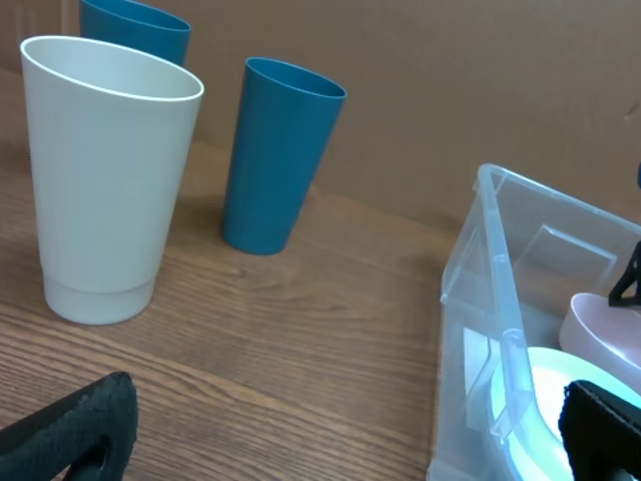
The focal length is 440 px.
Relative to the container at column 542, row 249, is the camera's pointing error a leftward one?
yes
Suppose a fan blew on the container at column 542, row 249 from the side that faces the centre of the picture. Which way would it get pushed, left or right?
right
